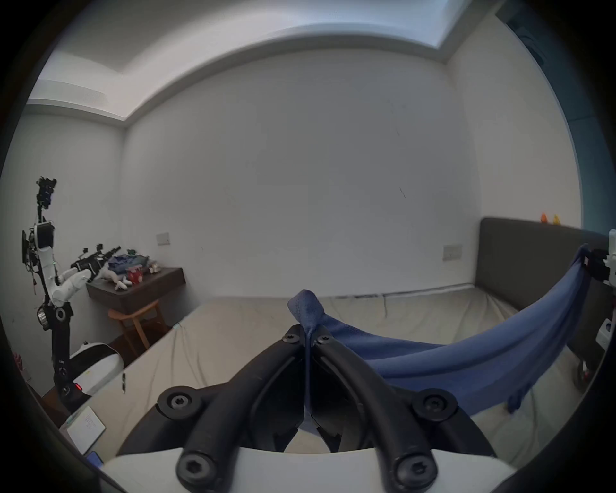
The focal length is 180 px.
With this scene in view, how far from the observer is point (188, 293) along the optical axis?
4.200ft

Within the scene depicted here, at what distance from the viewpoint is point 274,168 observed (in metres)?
1.03

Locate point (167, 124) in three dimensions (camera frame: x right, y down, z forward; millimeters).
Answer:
(-1225, -1075, 1037)

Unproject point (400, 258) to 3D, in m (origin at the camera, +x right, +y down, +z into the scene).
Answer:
(0.571, 0.069, 1.045)

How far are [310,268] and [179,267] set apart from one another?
3.489 feet

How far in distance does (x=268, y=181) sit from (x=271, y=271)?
0.57 meters

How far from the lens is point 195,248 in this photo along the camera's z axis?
3.907 feet

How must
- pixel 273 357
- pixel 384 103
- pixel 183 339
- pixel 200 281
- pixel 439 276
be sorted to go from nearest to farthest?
1. pixel 273 357
2. pixel 183 339
3. pixel 384 103
4. pixel 439 276
5. pixel 200 281

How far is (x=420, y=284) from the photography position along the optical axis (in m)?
1.06

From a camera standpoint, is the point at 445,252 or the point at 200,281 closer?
the point at 445,252

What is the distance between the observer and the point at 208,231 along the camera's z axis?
3.783 feet

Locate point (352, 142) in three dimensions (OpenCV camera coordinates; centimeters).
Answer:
(26.0, -62.6, 95.3)

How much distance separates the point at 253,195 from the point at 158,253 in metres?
1.04

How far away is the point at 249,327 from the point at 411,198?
116.7 centimetres

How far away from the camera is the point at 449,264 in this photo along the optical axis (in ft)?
3.30

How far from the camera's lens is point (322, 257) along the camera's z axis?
1.10 metres

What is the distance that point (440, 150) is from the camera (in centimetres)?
87.3

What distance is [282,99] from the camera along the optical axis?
94.2 cm

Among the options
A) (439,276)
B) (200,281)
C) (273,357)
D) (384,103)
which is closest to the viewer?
(273,357)

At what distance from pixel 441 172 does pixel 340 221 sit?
749mm

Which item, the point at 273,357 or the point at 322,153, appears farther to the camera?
the point at 322,153

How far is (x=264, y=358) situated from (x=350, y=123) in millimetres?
1210

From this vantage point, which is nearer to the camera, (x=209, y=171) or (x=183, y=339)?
(x=183, y=339)
